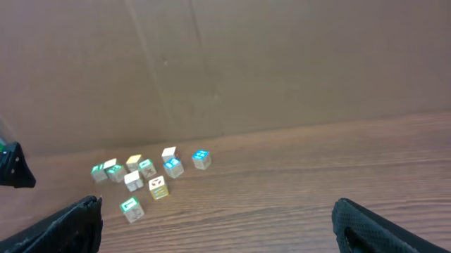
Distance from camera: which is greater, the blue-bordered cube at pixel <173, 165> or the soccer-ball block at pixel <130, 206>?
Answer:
blue-bordered cube
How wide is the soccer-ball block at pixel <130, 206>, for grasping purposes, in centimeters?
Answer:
3.1
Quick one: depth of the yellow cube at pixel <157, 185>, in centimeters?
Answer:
45.9
